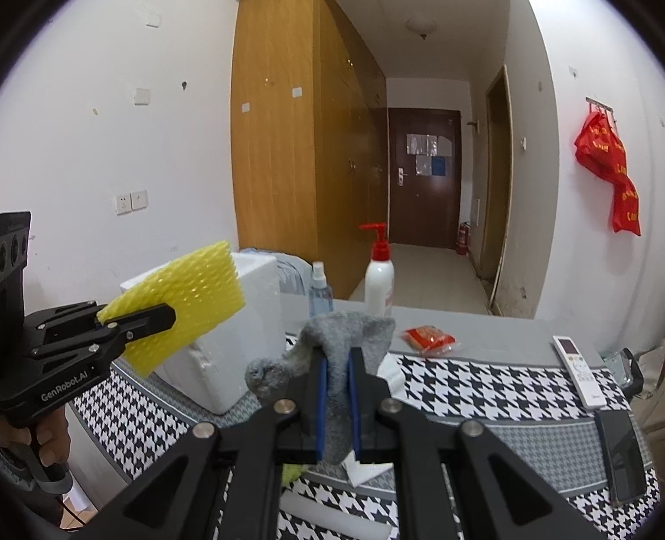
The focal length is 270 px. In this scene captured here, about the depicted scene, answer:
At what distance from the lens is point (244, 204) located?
1.612 m

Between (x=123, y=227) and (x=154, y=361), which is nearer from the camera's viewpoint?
(x=154, y=361)

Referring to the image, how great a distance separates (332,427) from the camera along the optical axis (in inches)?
4.01

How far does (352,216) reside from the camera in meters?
2.120

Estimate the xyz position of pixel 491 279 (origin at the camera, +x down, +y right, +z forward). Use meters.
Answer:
(0.082, 1.684, 2.461)

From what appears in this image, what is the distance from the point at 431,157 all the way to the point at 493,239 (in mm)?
1582

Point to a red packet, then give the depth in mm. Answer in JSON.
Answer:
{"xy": [429, 337], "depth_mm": 397}

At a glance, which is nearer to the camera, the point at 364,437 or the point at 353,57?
the point at 364,437

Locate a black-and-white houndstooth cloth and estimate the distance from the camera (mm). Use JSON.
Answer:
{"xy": [487, 381], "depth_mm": 316}

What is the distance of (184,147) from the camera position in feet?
3.818

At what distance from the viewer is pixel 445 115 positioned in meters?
3.001

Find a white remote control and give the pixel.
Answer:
[576, 368]

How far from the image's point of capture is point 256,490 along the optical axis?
0.040 meters

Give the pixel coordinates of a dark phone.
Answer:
[620, 455]

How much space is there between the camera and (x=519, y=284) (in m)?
1.383

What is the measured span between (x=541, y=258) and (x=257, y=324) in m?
1.420

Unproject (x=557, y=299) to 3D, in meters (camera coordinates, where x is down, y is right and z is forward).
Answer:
(0.133, 1.168, 1.007)

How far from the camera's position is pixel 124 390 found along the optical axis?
29.8 centimetres

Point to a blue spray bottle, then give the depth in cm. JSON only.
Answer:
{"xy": [319, 294], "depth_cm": 44.4}

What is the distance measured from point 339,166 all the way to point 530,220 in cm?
129.1

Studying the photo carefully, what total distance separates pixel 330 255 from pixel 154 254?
109.1cm

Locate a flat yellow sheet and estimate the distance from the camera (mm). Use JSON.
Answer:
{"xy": [184, 294], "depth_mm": 164}

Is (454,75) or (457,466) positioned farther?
(454,75)
